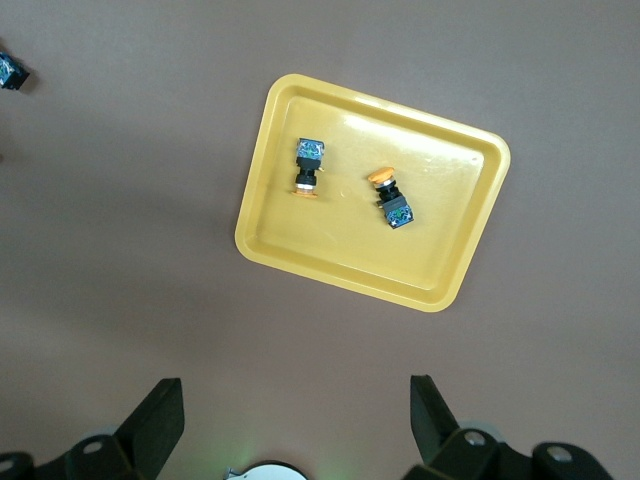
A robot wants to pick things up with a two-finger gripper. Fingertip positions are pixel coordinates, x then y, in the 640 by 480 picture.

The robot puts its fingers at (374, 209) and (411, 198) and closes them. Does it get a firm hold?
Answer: Yes

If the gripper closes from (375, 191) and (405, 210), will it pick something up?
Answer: No

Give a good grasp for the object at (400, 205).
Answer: [[370, 205], [408, 189]]

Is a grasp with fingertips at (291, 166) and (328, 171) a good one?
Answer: Yes

